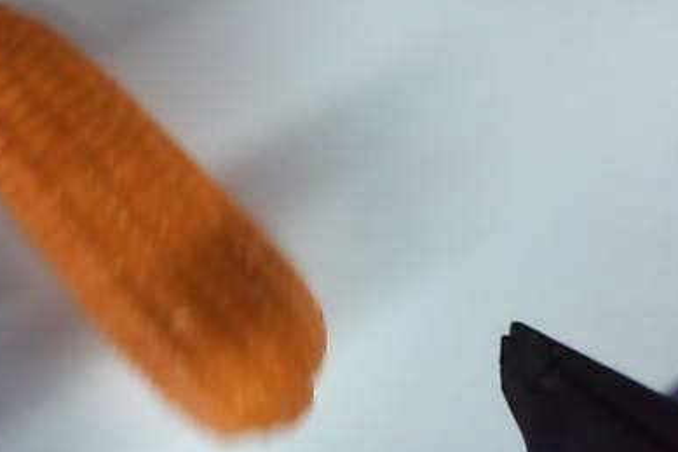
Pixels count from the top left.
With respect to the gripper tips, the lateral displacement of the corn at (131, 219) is 1.0 inches left.
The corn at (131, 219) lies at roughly 7.2 inches from the camera.
